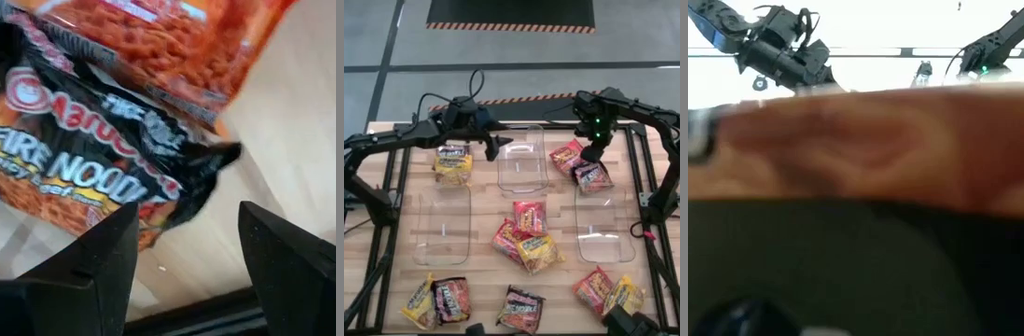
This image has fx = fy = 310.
To line the gripper up with the dark packet at [72, 153] in its own frame, it must move 0.008 metres up.
Measured sideways from the fingers, the position of the dark packet at [72, 153] is 0.058 metres to the left.
Measured along the approach axis, the fingertips are short of the dark packet at [72, 153] by 0.050 metres.
